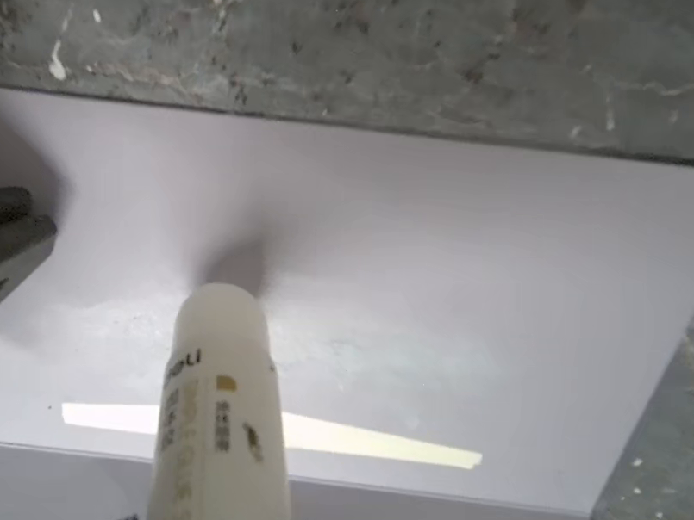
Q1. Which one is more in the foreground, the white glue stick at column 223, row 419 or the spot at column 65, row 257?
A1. The white glue stick at column 223, row 419, it seems.

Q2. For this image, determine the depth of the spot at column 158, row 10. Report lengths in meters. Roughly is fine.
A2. Maybe 0.12 m.

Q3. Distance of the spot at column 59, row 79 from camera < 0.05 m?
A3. no

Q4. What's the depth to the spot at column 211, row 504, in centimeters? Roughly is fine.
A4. Around 9 cm.

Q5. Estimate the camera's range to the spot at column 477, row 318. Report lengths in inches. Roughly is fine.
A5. Maybe 7 in.

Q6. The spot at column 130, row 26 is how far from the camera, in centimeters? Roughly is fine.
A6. It's 12 cm away.

